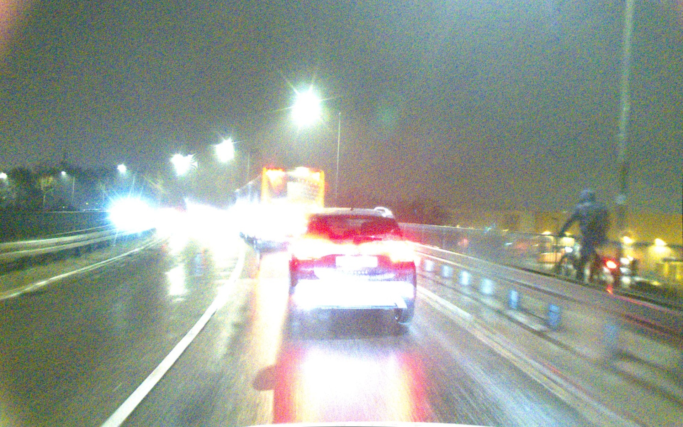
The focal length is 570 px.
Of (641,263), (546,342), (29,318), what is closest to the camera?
(546,342)

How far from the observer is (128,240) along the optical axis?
23.4m

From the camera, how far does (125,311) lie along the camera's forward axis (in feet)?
29.1

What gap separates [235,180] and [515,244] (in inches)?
2485

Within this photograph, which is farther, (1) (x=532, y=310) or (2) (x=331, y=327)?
(1) (x=532, y=310)

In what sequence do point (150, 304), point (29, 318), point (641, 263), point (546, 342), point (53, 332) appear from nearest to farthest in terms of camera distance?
1. point (546, 342)
2. point (53, 332)
3. point (29, 318)
4. point (150, 304)
5. point (641, 263)

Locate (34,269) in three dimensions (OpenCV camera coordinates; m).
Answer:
(-7.15, 1.30, 13.12)

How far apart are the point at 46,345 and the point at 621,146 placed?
10.3m

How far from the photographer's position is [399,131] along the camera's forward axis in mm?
7081

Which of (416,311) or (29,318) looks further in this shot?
(29,318)

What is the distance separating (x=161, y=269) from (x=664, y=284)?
1164cm

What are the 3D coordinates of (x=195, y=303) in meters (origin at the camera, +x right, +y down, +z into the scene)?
(-2.53, 1.49, 9.61)

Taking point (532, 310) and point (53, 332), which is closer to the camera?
point (53, 332)

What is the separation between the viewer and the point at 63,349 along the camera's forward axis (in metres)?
6.35

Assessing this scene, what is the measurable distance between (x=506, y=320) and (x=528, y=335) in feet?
3.06

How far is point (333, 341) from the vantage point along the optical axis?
6.79 metres

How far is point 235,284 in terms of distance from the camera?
12.3 metres

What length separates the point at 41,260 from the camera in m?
14.0

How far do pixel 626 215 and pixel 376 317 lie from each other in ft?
22.3

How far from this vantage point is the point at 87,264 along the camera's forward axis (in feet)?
50.2

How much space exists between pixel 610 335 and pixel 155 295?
7871 millimetres

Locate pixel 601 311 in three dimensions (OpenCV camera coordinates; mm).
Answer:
(2627, 993, 5927)

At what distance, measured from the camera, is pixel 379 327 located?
684 centimetres
